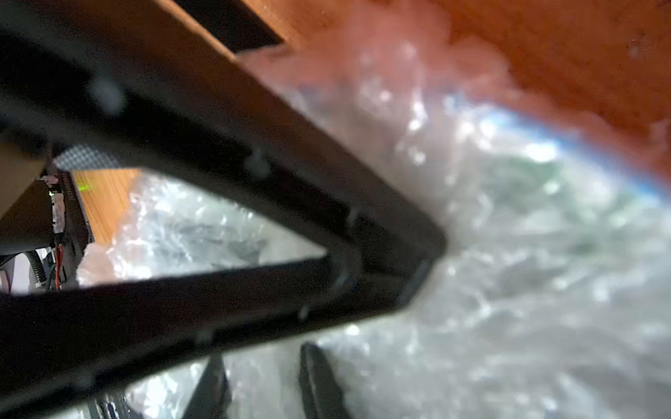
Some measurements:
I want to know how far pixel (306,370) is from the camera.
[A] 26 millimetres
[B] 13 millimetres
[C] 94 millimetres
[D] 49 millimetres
C

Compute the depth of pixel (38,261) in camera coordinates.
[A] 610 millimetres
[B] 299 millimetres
B

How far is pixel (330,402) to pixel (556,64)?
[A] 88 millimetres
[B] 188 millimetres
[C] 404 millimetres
A

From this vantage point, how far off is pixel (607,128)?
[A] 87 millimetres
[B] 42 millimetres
A

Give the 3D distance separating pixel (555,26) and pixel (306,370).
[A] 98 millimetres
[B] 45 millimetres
A

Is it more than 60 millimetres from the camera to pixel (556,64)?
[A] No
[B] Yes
B

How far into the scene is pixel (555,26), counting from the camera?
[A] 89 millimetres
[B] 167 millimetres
A

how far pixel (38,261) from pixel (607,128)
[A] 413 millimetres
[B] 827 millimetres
A

